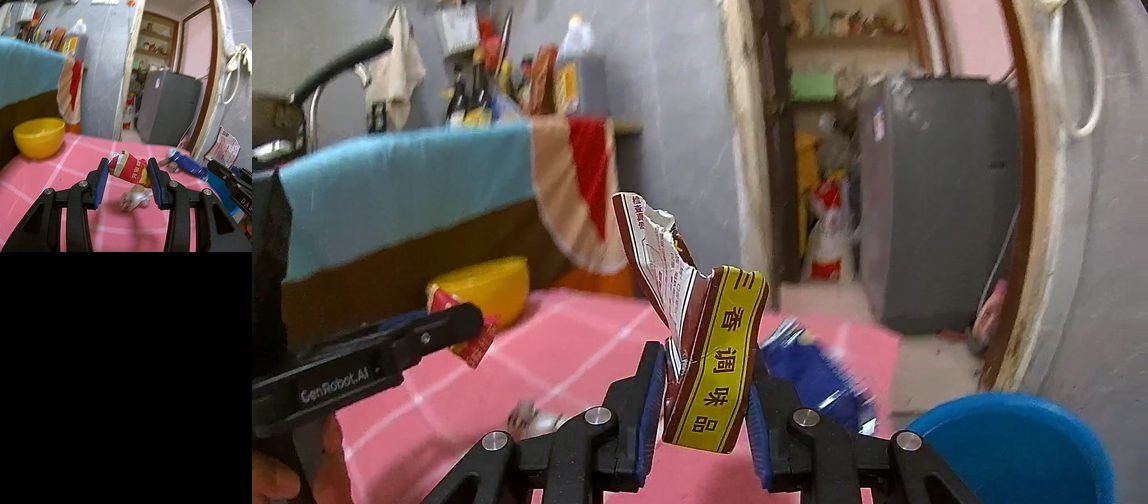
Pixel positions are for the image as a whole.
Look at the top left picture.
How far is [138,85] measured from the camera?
1.59 m

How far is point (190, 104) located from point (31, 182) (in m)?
1.34

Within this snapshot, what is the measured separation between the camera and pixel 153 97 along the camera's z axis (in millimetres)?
1193

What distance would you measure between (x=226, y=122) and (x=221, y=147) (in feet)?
2.90

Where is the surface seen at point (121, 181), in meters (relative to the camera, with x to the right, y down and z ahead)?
(-0.009, 0.112, 0.224)

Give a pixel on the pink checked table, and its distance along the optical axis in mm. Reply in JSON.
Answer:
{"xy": [48, 174], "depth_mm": 180}

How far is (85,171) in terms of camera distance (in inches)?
8.75

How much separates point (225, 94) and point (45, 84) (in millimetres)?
1113

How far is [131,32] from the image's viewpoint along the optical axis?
53.5 cm

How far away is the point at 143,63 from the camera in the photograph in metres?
1.71

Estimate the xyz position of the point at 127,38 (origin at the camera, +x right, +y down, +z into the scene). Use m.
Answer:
(0.008, -0.503, 0.545)

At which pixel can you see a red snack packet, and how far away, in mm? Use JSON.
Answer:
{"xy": [129, 169], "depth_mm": 97}

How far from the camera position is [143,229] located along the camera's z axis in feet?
0.41

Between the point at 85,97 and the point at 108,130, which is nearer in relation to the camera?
the point at 85,97

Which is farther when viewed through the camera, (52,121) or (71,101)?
(71,101)

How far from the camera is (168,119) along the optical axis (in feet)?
3.80

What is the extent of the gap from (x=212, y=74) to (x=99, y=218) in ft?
3.61

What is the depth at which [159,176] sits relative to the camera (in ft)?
0.27

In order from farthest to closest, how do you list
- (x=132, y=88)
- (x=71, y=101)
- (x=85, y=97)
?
(x=132, y=88), (x=85, y=97), (x=71, y=101)
